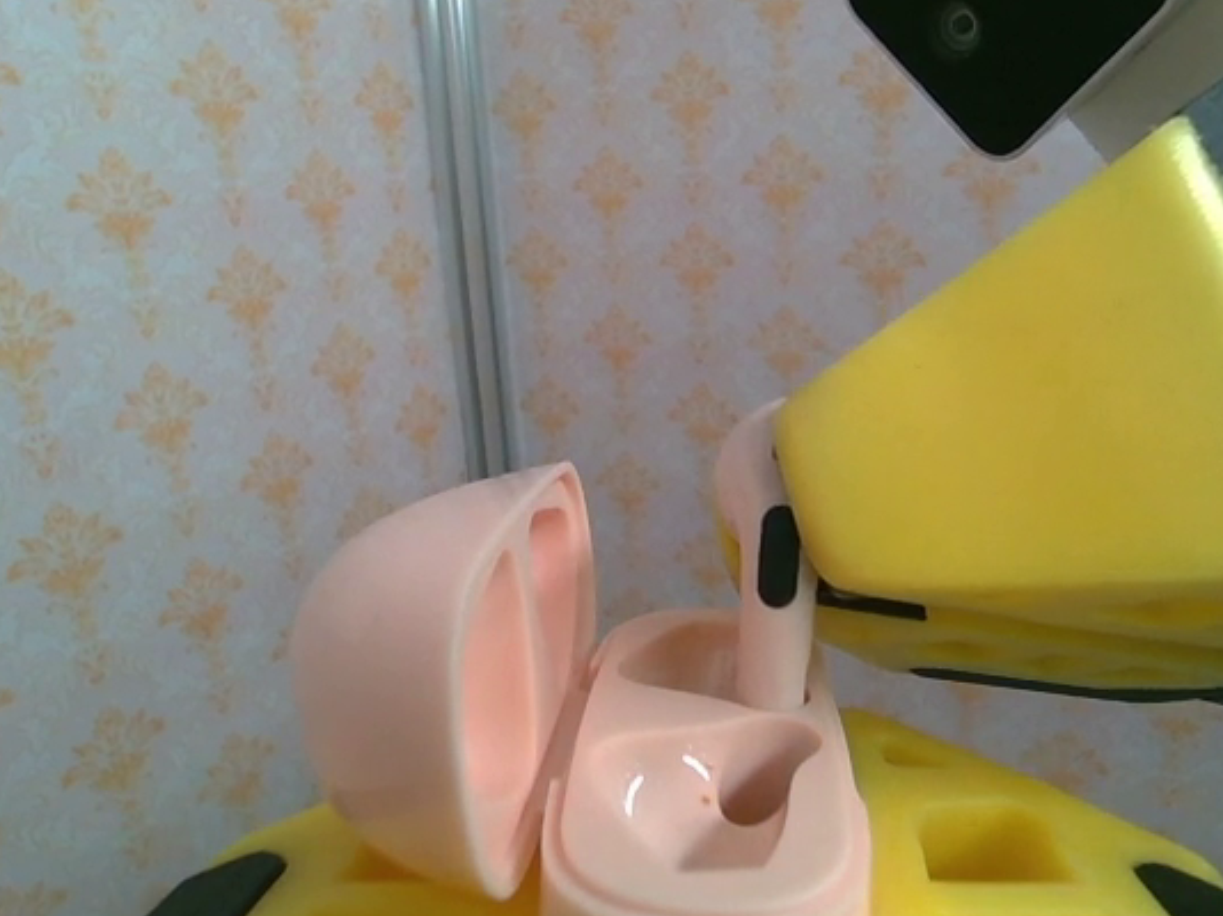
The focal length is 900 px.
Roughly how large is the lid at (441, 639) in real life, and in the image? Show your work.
Actual size: about 2.7 cm
Endpoints: (382, 850), (486, 482)
Size in the image = sqrt((486 - 382)^2 + (850 - 482)^2) = 382 px
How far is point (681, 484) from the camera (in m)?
0.740
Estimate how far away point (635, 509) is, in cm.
76.6
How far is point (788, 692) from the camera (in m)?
0.072
